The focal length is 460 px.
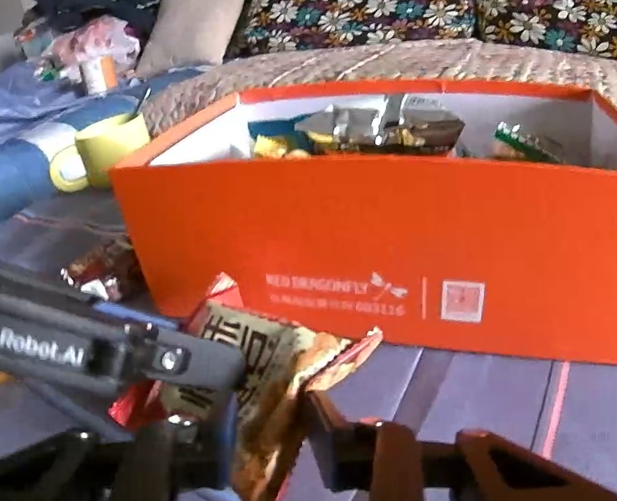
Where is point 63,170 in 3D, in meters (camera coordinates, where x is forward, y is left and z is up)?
(0.511, 0.295, 0.103)

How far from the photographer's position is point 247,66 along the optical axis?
3.704ft

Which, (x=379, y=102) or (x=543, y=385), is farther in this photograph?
(x=379, y=102)

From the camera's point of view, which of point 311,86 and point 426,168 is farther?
point 311,86

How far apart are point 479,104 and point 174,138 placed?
0.689 ft

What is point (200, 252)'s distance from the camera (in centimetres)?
24.4

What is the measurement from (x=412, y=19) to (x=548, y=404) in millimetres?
1222

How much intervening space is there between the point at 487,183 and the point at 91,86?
124.0cm

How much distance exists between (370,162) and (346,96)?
6.89 inches

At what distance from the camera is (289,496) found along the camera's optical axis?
17.1 cm

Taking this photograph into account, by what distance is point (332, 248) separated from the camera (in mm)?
216

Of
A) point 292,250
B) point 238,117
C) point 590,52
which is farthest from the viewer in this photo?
point 590,52

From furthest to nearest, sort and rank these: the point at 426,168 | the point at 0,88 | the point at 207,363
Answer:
the point at 0,88 > the point at 426,168 > the point at 207,363

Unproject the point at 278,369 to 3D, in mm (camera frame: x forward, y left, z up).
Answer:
(136, 9, -35)

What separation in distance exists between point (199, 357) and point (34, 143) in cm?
97.2

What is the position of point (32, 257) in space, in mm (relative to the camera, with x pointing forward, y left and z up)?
(399, 265, -3)

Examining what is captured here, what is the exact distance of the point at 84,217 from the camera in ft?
1.507

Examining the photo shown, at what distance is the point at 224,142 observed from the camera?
0.340 m

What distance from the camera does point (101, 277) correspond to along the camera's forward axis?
0.974ft

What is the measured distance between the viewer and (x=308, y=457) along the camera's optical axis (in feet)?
0.613

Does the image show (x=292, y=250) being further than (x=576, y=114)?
No

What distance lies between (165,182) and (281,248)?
67 mm

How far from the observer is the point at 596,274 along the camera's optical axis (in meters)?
0.178
